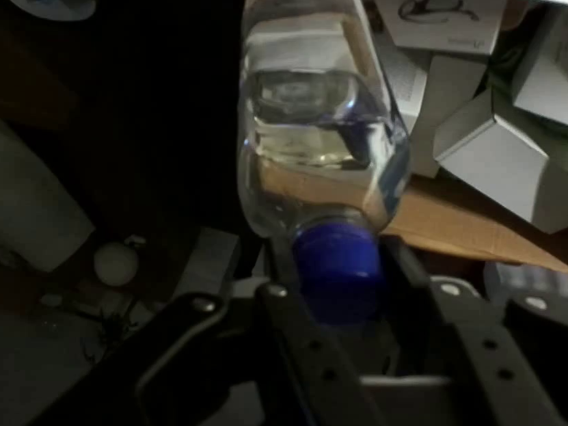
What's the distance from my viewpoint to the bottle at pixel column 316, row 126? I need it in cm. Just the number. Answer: 19.1
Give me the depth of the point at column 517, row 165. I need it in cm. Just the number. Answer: 52.5
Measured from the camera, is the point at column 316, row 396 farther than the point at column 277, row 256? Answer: no
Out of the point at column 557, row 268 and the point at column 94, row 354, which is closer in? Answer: point at column 557, row 268
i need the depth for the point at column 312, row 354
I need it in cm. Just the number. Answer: 9.6
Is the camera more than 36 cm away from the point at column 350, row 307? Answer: no
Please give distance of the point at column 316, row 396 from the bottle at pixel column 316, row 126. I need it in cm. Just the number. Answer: 12.5
